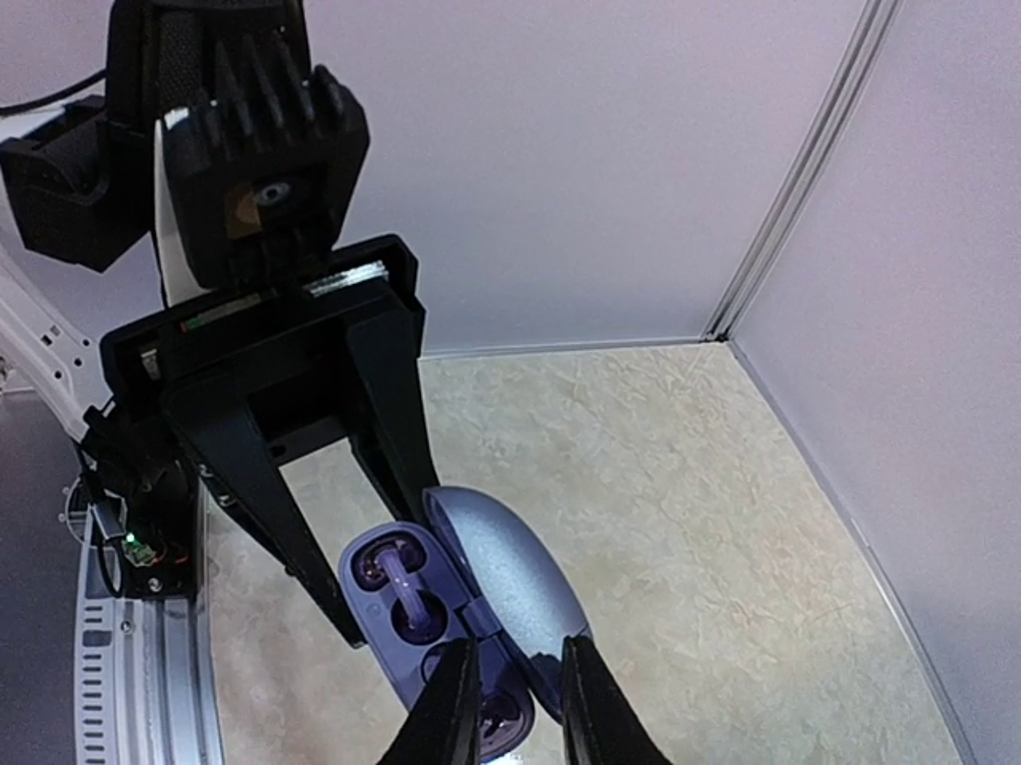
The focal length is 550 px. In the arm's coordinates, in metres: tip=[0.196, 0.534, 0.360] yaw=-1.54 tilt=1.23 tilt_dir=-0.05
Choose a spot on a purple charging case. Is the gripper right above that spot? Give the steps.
Purple charging case: at (487, 582)
Spot straight below the gripper: (503, 679)
Offset right in the picture ≈ -0.005 m
Offset up in the picture ≈ 0.017 m
Picture right, in the arm's axes = (cos(yaw), sin(yaw)) = (cos(-1.54), sin(-1.54)) = (0.031, -1.000)
Picture up, in the arm's axes = (-sin(yaw), cos(yaw)) = (1.000, 0.031)
Move = offset right × picture right + offset up × picture up = -0.005 × (0.031, -1.000) + 0.017 × (1.000, 0.031) = (0.017, 0.006) m
Goal = tip + move = (0.196, 0.534) + (0.017, 0.006) = (0.213, 0.540) m
Distance to move = √(0.017² + 0.006²) = 0.018 m
Lined up (within 0.02 m)? 0.018 < 0.02, so yes
